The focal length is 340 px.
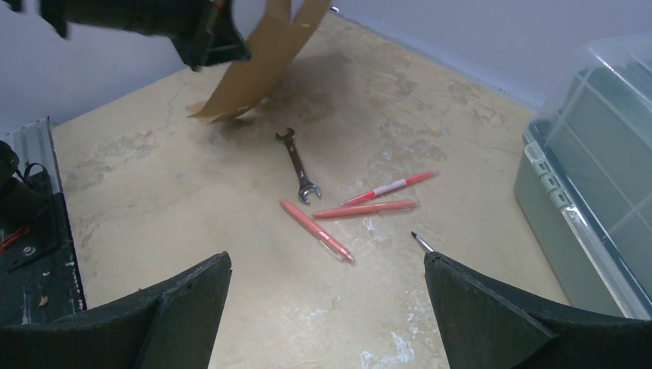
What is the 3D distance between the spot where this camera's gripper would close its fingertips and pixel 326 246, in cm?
29.2

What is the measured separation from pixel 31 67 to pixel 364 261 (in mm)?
741

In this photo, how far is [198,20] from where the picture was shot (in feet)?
1.085

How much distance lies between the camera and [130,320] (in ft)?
0.238

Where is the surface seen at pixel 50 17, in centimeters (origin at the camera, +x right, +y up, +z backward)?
(-23.0, 14.0, -27.0)

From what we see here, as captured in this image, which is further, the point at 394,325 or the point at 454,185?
the point at 454,185

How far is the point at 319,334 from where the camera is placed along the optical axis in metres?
0.368

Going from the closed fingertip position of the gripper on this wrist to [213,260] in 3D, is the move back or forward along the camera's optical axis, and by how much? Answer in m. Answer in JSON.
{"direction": "back", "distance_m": 0.022}

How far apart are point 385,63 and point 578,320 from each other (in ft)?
2.270

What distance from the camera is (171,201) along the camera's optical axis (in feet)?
1.714

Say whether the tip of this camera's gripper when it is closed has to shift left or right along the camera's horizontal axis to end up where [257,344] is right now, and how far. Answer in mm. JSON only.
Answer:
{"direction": "left", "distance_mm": 81}

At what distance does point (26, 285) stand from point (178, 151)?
28.5cm

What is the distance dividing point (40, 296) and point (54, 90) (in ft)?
1.532

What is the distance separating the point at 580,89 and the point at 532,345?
0.312 m

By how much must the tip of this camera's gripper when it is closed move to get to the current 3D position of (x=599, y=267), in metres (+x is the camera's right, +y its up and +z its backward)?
(0.218, -0.037, -0.119)

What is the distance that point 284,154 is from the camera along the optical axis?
21.90 inches

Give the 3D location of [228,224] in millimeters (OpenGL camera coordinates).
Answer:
(-149, -50, -479)

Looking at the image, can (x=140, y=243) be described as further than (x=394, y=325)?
Yes

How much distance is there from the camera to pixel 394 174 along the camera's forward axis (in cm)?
49.7

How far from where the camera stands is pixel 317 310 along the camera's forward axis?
15.17 inches

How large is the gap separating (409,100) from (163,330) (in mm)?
584

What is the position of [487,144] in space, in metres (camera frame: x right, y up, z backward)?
(0.239, 0.068, -0.513)

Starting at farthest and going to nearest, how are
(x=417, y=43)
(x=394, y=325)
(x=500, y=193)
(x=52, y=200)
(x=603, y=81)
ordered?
(x=417, y=43) > (x=52, y=200) > (x=500, y=193) > (x=394, y=325) > (x=603, y=81)

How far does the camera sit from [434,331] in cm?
35.5

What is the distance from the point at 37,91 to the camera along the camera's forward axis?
67.3 centimetres

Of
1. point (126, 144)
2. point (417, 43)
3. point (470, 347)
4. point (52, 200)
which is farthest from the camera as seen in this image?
point (417, 43)

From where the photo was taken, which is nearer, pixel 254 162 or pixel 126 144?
pixel 254 162
